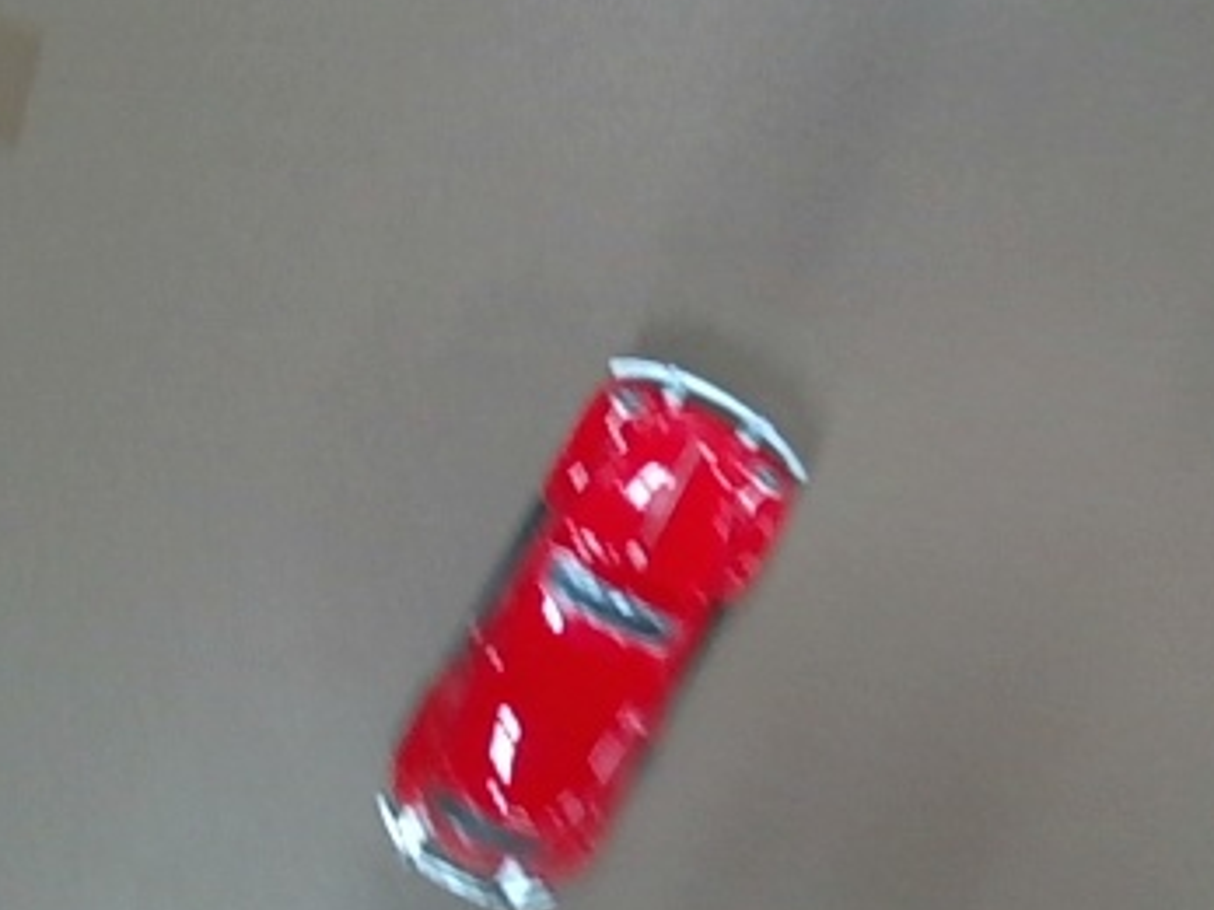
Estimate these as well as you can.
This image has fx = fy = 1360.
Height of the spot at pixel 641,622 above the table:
0.8 in
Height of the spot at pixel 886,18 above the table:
0.0 in
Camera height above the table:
10.8 in
